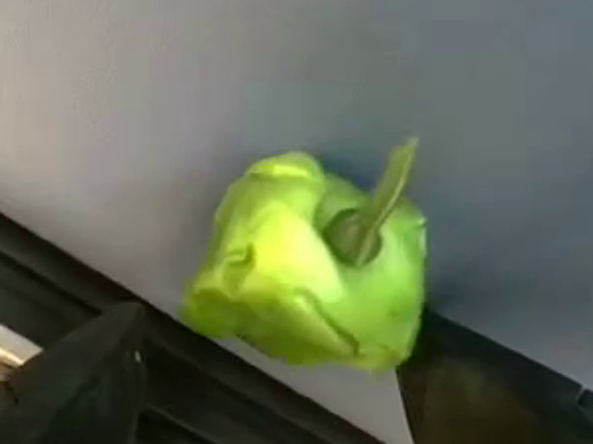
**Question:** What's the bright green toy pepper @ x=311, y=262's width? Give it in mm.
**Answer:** 30 millimetres

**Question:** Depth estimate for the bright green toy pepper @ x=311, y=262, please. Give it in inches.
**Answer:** 3 inches

